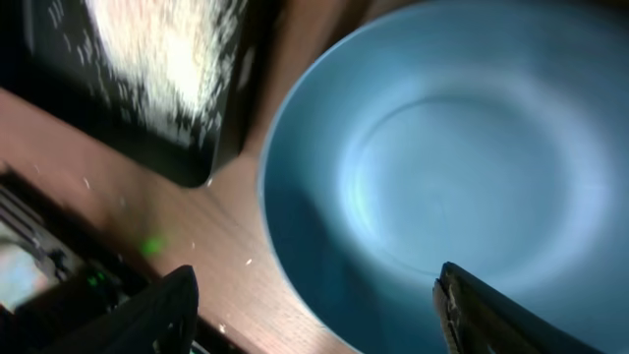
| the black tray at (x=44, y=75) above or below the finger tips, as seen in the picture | Above. |
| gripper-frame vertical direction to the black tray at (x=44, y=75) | Up. |
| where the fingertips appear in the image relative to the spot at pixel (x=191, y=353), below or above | Above. |
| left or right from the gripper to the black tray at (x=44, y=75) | Left. |
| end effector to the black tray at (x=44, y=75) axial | 245 millimetres. |
